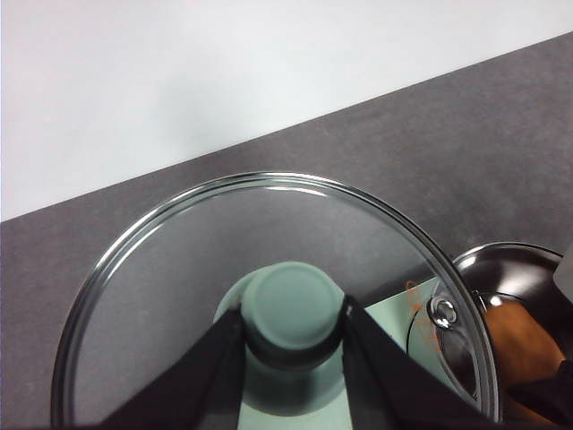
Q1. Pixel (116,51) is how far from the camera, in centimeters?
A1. 43.9 centimeters

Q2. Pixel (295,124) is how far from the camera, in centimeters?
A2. 62.3 centimeters

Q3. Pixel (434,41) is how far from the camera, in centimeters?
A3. 61.9 centimeters

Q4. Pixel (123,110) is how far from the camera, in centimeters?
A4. 49.4 centimeters

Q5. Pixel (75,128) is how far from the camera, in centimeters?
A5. 48.8 centimeters

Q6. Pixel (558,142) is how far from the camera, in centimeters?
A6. 59.4 centimeters

